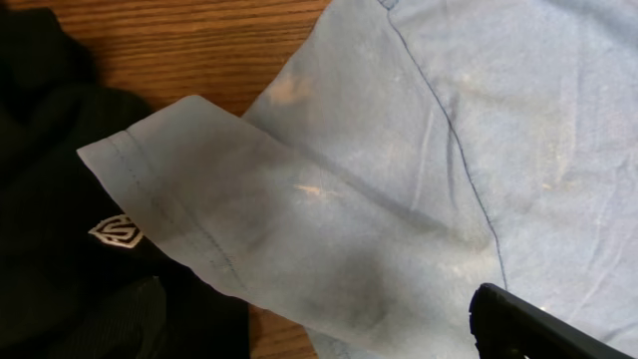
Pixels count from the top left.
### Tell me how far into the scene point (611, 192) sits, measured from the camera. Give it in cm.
15.9 cm

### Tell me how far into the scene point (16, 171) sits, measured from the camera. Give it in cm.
11.5 cm

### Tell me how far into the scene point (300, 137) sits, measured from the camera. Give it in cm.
15.3 cm

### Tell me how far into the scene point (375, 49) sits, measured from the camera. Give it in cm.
14.9 cm

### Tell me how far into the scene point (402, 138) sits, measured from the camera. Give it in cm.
15.4 cm

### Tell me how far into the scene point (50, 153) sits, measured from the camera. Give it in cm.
12.0 cm

